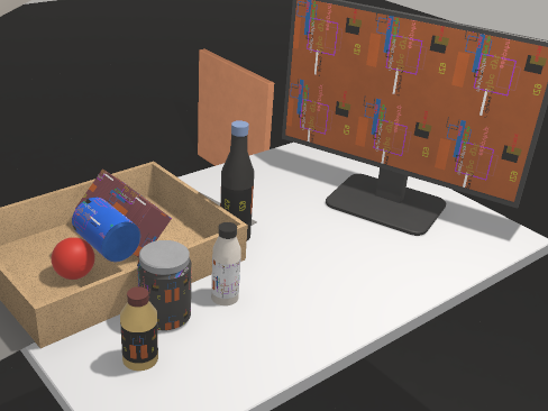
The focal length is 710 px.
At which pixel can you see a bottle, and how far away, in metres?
(139, 330), 0.989 metres

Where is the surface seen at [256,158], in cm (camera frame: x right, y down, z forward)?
(-4.1, -10.8, 165.0)

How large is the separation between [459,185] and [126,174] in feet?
2.150

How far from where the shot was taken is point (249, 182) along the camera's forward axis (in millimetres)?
1279

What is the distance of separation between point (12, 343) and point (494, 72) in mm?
927

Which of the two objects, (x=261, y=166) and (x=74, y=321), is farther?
(x=261, y=166)

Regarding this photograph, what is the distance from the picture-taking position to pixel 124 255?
46.43 inches

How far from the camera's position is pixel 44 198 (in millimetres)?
1292

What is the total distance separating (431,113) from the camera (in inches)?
53.73

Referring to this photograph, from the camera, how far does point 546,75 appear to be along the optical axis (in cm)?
123.4

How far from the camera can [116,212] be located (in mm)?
1183

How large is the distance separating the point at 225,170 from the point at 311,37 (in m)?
0.351

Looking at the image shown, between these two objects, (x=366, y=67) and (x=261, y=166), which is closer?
(x=366, y=67)

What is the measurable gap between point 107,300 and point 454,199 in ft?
2.634

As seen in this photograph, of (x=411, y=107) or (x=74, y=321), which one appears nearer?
(x=74, y=321)

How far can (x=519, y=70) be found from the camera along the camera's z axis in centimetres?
125.2

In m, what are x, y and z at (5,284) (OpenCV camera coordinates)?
(-0.420, 0.123, 1.094)

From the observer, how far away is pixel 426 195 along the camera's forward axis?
1.528m
